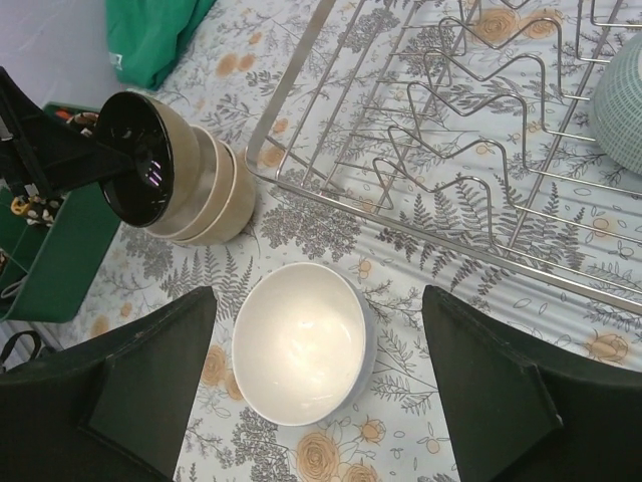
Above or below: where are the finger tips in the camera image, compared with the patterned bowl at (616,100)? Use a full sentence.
The finger tips appear below the patterned bowl at (616,100) in the camera image.
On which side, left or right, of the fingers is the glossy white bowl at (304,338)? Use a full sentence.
Horizontally, the glossy white bowl at (304,338) is offset from the gripper to the left.
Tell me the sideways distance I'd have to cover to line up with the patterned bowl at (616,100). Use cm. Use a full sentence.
Compared with the fingertips, the patterned bowl at (616,100) sits off to the side by 17.7 cm to the right.
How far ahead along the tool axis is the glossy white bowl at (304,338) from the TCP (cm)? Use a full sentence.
Counting only the direction the gripper points, the glossy white bowl at (304,338) is ahead of the jaw tips by 8.0 cm.
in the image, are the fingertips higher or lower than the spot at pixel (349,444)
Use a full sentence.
In the image, the fingertips appear higher than the spot at pixel (349,444).
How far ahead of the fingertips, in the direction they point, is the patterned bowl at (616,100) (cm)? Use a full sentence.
For the fingertips to be even with the patterned bowl at (616,100), the arm must advance 13.5 cm.
